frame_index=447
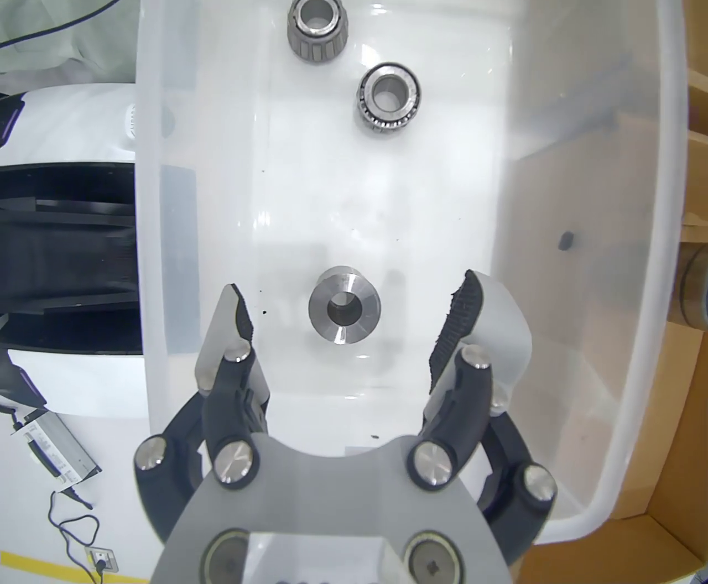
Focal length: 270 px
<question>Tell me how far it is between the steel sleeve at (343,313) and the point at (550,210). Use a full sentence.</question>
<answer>The Euclidean distance from the steel sleeve at (343,313) to the point at (550,210) measures 12.7 cm.</answer>
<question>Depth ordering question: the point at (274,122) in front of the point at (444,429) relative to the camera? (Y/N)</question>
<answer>N</answer>
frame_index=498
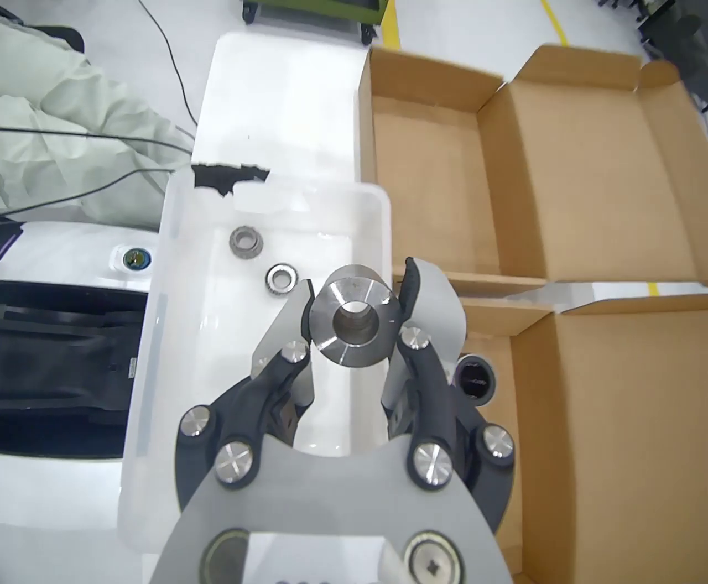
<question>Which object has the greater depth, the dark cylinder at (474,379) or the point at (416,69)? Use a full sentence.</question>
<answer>Ranking the dark cylinder at (474,379) and the point at (416,69) by depth, the farther comes out as the point at (416,69).</answer>
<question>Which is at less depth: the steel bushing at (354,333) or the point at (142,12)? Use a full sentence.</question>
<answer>The nearer to the camera, of the steel bushing at (354,333) and the point at (142,12), is the steel bushing at (354,333).</answer>
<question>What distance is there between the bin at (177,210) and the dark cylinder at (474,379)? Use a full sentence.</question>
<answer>Measured point to point, the bin at (177,210) and the dark cylinder at (474,379) are 31.8 cm apart.</answer>
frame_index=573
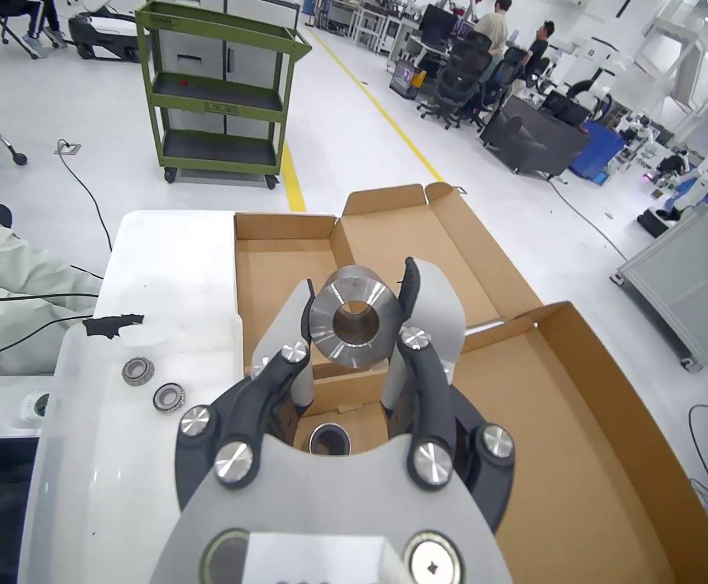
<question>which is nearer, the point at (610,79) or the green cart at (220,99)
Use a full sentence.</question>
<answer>In this photo, of the point at (610,79) and the green cart at (220,99), the one closer to the camera is the green cart at (220,99).</answer>
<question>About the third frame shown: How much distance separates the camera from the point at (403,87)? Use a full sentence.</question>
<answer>Looking through the camera, the point at (403,87) is about 379.4 cm away.</answer>
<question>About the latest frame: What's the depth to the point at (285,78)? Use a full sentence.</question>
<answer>By my estimate, the point at (285,78) is 137.0 cm from the camera.</answer>
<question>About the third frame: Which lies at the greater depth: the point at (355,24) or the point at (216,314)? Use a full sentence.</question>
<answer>Between the point at (355,24) and the point at (216,314), the one lying at greater depth is the point at (355,24).</answer>
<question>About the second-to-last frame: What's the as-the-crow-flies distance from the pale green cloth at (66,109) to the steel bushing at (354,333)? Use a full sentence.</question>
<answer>distance from the pale green cloth at (66,109) to the steel bushing at (354,333) is roughly 71.5 cm</answer>
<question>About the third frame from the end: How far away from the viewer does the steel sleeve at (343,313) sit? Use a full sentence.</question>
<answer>Seen from the camera, the steel sleeve at (343,313) lies at a depth of 14.1 cm.</answer>
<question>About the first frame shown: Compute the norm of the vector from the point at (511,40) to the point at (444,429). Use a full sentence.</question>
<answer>Going straight from the point at (511,40) to the point at (444,429) covers 23.5 cm.</answer>
